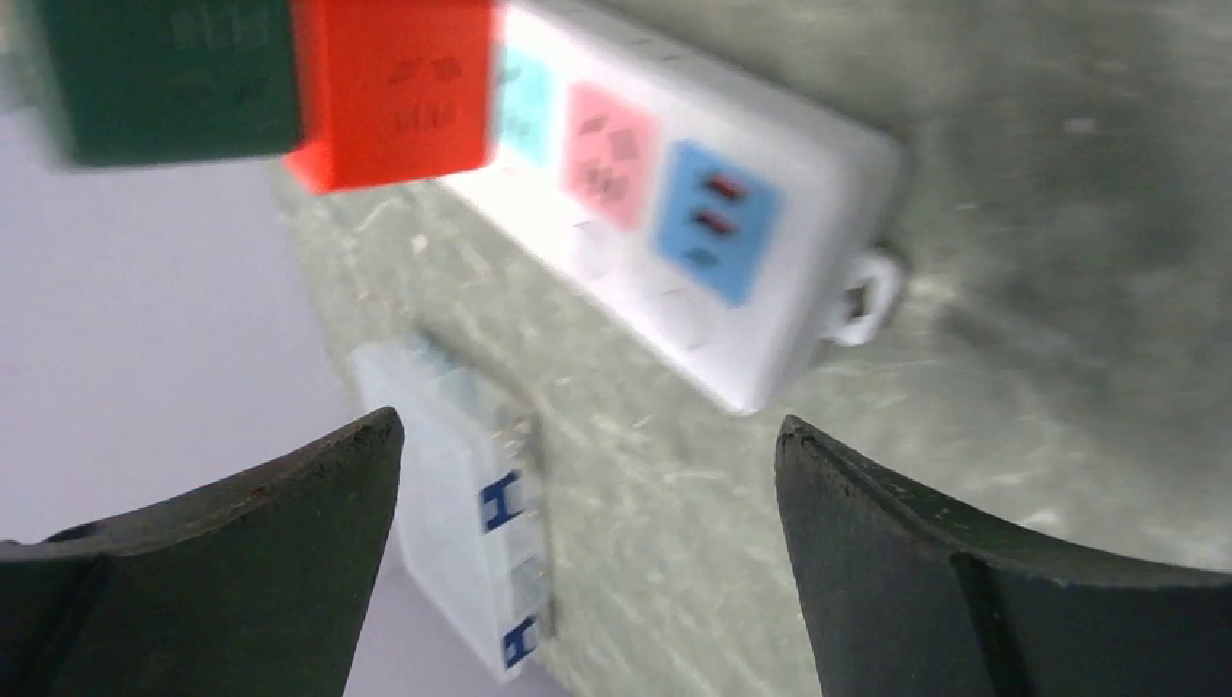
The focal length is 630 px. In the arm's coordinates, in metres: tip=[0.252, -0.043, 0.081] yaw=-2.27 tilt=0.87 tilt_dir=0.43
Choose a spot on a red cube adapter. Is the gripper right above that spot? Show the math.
Red cube adapter: pixel (391, 54)
Where the gripper would land: (715, 355)
Offset right in the image ≈ -0.097 m
Offset up in the image ≈ 0.072 m
Image right, in the arm's axes = (cos(yaw), sin(yaw)) = (cos(-2.27), sin(-2.27)) = (-0.644, -0.765)
Image up, in the arm's axes = (-sin(yaw), cos(yaw)) = (0.765, -0.644)
Move = offset right · image right + offset up · image up = -0.097 · (-0.644, -0.765) + 0.072 · (0.765, -0.644) = (0.118, 0.028) m
Target = tip + move = (0.252, -0.043) + (0.118, 0.028) = (0.370, -0.015) m
Length of the move = √(0.118² + 0.028²) = 0.121 m
Lined up (within 0.02 m)? 0.121 ≥ 0.02, so no
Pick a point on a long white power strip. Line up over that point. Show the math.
Long white power strip: pixel (695, 192)
Where the gripper would land: (715, 355)
Offset right in the image ≈ -0.012 m
Offset up in the image ≈ 0.044 m
Image right, in the arm's axes = (cos(yaw), sin(yaw)) = (cos(-2.27), sin(-2.27)) = (-0.644, -0.765)
Image up, in the arm's axes = (-sin(yaw), cos(yaw)) = (0.765, -0.644)
Move = offset right · image right + offset up · image up = -0.012 · (-0.644, -0.765) + 0.044 · (0.765, -0.644) = (0.041, -0.019) m
Target = tip + move = (0.252, -0.043) + (0.041, -0.019) = (0.293, -0.062) m
Length of the move = √(0.041² + (-0.019)²) = 0.045 m
Already lined up (within 0.02 m)? 0.045 ≥ 0.02, so no
